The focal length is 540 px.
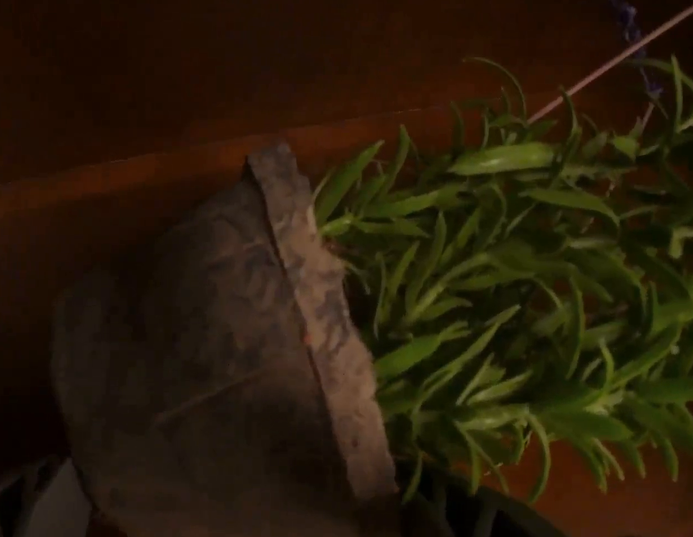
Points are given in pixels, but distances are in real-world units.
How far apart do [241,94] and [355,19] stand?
0.058 metres

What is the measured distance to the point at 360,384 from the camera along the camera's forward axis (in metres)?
0.093

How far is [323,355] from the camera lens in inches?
3.65

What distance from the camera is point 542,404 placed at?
11.5cm

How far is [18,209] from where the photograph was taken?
7.53 inches

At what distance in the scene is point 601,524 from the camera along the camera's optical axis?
0.180 m

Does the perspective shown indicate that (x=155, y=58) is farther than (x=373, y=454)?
Yes

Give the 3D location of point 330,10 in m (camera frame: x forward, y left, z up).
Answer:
(0.225, 0.005, 0.106)

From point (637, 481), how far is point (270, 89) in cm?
21.2

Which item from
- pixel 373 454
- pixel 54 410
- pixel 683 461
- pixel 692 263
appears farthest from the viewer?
pixel 683 461

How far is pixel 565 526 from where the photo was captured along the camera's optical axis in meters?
0.175

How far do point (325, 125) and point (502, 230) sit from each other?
16.8 centimetres

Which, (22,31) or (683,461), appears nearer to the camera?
(22,31)

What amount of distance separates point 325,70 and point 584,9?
0.168m

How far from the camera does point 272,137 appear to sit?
25.5 cm

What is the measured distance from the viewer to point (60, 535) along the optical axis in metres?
0.089

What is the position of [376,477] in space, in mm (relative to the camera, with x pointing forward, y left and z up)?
(94, -6, -37)
